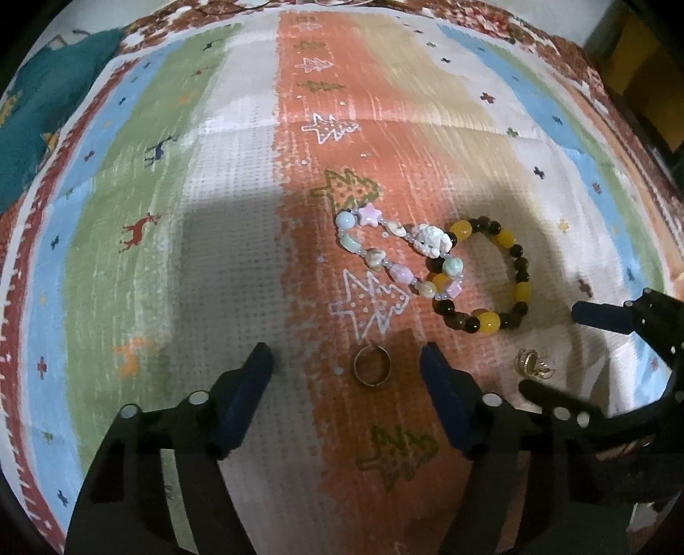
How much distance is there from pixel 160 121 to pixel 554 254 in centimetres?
37.0

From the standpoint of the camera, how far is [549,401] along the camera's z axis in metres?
0.09

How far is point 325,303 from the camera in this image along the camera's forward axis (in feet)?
0.43

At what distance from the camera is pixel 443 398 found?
86 millimetres

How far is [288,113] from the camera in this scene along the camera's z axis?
0.579 feet

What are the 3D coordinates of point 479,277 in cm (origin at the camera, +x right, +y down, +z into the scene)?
(8.1, -0.3, 14.5)

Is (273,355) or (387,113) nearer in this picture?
(273,355)

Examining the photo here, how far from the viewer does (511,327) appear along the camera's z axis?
0.14 m

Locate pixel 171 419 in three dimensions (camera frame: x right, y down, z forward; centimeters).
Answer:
(-5.5, 4.3, 6.1)

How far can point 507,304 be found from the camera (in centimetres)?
14.2

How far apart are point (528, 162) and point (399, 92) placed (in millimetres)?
143

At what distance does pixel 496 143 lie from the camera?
19.2 centimetres

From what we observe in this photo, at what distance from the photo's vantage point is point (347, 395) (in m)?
0.12

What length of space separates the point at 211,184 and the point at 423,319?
0.16 meters

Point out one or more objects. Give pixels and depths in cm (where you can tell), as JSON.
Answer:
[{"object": "striped patterned cloth", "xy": [213, 213], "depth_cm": 14.2}, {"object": "plain brown ring", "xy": [370, 366]}, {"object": "teal cloth", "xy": [25, 127]}]

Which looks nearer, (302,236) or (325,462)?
(325,462)

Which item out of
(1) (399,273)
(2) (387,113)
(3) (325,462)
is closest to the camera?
(3) (325,462)
